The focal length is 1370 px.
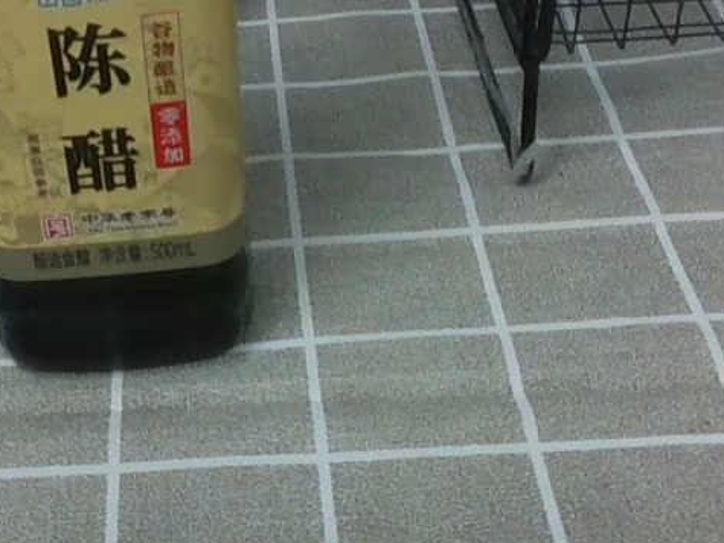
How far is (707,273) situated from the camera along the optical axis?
36.2 cm

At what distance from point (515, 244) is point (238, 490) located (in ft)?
0.366

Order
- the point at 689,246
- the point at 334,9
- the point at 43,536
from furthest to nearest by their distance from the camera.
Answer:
1. the point at 334,9
2. the point at 689,246
3. the point at 43,536

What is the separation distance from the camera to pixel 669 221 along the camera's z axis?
1.244 feet

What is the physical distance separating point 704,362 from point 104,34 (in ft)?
0.532

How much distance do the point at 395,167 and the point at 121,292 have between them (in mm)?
111

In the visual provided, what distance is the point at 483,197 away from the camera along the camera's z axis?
0.387 meters

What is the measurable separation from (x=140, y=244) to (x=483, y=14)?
196mm

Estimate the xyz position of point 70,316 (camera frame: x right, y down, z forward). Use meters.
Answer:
(-0.068, 0.010, 0.318)

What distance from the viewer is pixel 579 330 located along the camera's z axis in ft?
1.133

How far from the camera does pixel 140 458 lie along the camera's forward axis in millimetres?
309

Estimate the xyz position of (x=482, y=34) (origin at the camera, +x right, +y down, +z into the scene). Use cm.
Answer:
(3.8, -7.6, 45.2)

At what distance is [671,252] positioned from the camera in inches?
14.52

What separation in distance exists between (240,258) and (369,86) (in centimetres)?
12.7

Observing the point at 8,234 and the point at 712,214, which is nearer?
the point at 8,234

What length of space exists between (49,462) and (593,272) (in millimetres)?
148

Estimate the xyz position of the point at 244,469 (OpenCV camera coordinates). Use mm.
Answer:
(-26, 44, 307)

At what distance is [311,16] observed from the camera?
465mm

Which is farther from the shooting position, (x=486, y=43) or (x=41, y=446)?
(x=486, y=43)

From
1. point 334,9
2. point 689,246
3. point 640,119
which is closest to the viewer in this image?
point 689,246

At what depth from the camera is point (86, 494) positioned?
0.300 m

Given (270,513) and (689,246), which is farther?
(689,246)

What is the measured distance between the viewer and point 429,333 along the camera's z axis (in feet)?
1.127
